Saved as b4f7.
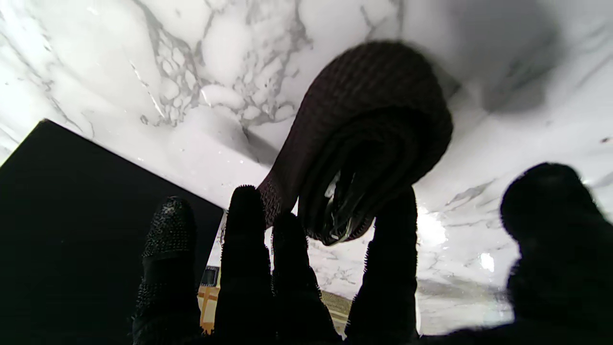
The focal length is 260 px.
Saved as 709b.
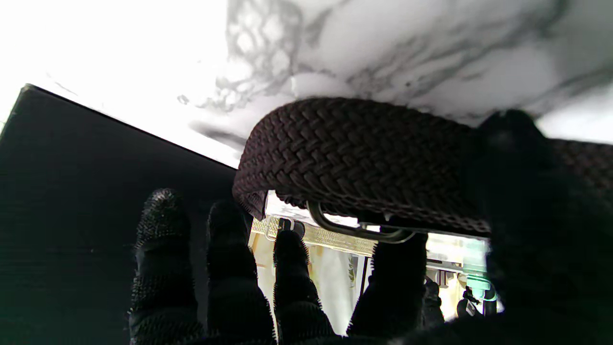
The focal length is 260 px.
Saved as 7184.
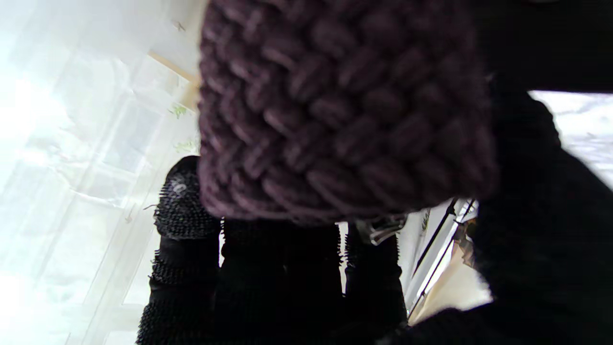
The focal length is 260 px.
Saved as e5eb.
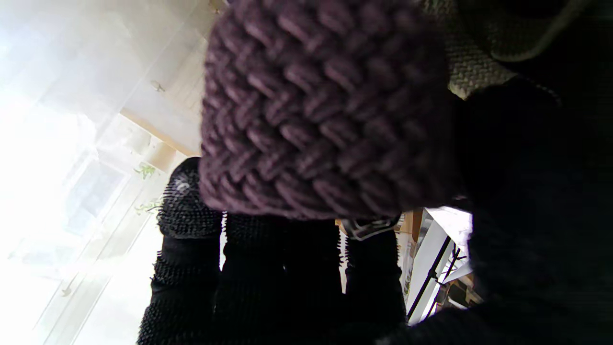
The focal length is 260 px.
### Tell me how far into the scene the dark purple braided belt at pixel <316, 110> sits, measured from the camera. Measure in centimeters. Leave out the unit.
5

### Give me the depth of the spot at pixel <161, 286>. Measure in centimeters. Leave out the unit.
9

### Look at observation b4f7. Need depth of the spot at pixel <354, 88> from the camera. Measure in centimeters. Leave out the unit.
9

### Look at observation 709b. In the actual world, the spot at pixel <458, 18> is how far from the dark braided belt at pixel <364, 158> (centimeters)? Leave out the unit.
4

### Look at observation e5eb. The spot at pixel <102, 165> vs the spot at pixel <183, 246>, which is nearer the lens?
spot at pixel <183, 246>

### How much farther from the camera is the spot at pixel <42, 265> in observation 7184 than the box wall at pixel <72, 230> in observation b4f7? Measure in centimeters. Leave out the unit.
17

